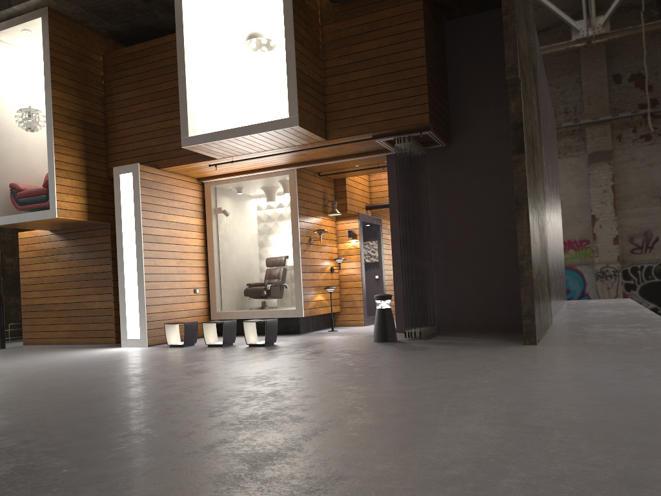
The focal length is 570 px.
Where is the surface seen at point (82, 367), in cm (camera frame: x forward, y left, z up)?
(715, 310, -113)

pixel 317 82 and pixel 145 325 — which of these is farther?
pixel 145 325

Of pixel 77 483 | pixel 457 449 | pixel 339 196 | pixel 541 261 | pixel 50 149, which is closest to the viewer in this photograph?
pixel 77 483

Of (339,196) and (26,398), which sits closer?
(26,398)

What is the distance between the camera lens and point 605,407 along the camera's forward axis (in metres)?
3.53

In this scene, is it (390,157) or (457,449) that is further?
(390,157)

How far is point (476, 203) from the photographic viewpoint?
361 inches

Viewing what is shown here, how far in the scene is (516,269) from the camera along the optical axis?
29.3 ft

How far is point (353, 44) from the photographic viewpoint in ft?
28.0

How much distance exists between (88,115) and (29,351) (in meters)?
4.29

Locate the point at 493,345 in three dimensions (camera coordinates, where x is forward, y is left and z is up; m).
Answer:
(7.08, -2.02, -0.86)

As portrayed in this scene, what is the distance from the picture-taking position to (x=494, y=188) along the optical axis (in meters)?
9.05

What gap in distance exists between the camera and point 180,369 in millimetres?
6393

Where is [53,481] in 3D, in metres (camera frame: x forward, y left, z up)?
(2.65, 1.28, -0.95)

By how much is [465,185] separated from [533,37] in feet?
9.35

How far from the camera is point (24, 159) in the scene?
10612 millimetres

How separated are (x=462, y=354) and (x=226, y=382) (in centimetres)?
266

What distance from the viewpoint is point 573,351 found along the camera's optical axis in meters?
6.15

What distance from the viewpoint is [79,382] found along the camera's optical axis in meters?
5.80

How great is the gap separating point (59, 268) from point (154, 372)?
5.99 m

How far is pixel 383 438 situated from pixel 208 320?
845 centimetres

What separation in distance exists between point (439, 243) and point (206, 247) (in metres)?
4.58

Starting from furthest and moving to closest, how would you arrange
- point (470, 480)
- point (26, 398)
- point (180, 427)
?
point (26, 398)
point (180, 427)
point (470, 480)
